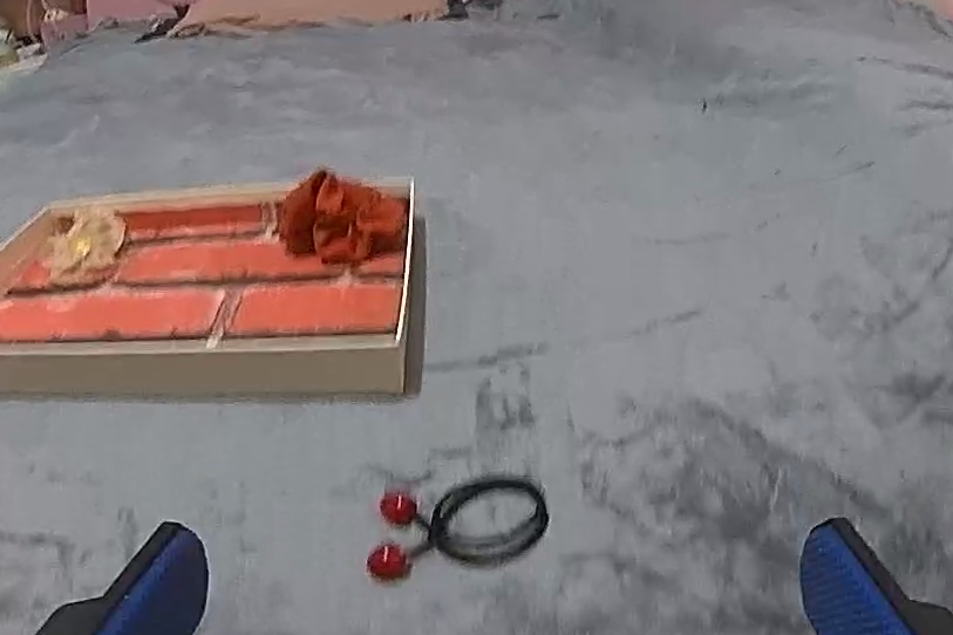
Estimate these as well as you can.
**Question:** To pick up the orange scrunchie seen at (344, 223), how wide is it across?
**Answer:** ~3.6 in.

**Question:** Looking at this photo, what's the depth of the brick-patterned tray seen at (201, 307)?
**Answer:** ~18.1 in.

